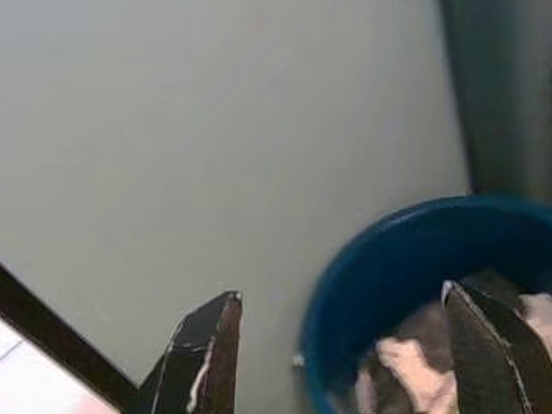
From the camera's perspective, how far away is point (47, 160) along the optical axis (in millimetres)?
386

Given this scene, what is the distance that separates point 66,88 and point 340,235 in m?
0.33

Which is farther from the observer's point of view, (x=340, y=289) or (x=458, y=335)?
(x=340, y=289)

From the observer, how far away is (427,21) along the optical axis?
56.3 cm

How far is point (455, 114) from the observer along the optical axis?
666 millimetres

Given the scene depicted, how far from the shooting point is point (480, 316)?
96mm

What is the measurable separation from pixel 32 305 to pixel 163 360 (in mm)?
370

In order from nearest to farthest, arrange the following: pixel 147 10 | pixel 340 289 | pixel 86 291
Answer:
pixel 147 10 < pixel 86 291 < pixel 340 289

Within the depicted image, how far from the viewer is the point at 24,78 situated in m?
0.35

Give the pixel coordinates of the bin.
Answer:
(401, 252)

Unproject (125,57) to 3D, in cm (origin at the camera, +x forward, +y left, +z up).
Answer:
(39.0, 9.0, 9.0)

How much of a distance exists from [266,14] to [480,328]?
383 mm

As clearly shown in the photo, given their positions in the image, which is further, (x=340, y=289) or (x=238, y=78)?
(x=340, y=289)

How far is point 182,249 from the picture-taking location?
19.42 inches

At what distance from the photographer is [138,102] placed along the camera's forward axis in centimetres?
41.0

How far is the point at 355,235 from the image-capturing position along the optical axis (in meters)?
0.65

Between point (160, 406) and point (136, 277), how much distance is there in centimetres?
40.5

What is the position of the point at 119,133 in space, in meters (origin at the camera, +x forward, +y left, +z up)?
(0.411, 0.099, 0.047)
